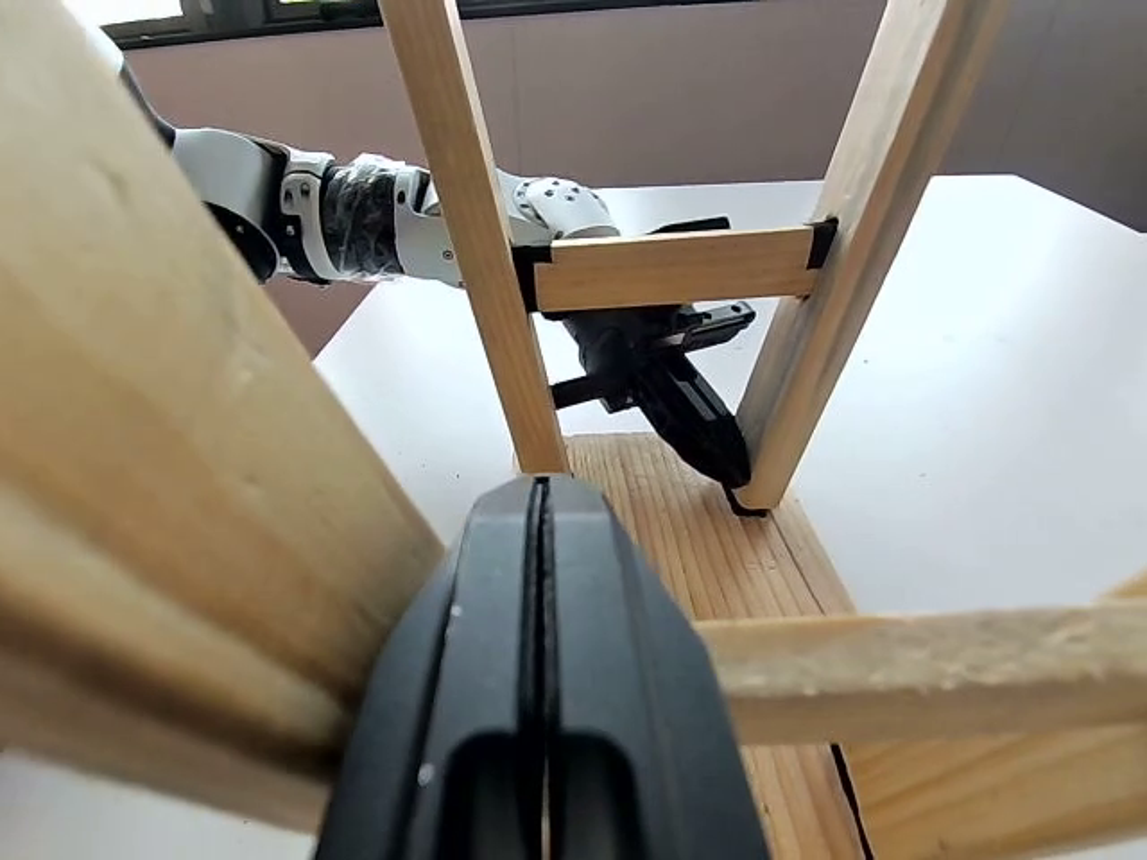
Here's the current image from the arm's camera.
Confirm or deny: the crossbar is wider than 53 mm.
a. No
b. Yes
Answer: a. No
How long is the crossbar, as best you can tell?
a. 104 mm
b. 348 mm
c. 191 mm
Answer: a. 104 mm
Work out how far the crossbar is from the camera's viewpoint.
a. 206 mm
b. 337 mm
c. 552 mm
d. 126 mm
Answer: a. 206 mm
